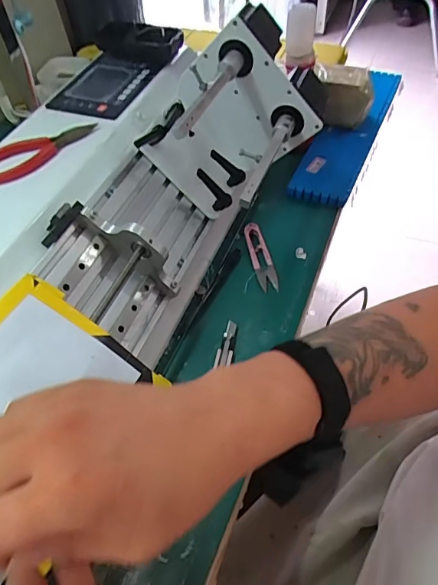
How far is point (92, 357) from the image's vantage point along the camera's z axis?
34.1 centimetres

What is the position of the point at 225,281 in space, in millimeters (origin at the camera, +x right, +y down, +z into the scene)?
(7, -12, 512)

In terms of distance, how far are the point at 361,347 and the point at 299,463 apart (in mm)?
92

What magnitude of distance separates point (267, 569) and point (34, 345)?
34.6cm

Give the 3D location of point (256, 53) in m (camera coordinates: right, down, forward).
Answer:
(0.037, -0.231, 0.443)

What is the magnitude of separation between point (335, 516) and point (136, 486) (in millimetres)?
331

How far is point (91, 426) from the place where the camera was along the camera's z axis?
0.727 feet

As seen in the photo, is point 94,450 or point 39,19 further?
point 39,19

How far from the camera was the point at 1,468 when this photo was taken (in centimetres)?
22.1

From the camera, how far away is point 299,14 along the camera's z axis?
55.6 centimetres

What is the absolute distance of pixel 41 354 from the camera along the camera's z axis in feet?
1.07

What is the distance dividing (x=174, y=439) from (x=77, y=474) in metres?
0.05

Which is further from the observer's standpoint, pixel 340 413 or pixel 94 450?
pixel 340 413

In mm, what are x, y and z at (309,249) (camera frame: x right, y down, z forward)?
(109, -52, 540)

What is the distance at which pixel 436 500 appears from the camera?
1.179 feet

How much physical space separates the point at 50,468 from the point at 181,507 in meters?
0.07

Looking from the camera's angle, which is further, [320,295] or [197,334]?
[320,295]

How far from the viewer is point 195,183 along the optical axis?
0.49 meters

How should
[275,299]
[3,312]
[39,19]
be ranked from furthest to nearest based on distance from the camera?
1. [39,19]
2. [275,299]
3. [3,312]

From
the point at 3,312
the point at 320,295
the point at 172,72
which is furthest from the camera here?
the point at 320,295

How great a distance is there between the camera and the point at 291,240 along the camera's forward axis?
1.789 ft

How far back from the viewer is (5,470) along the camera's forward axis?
220 mm

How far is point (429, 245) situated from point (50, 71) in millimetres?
1390
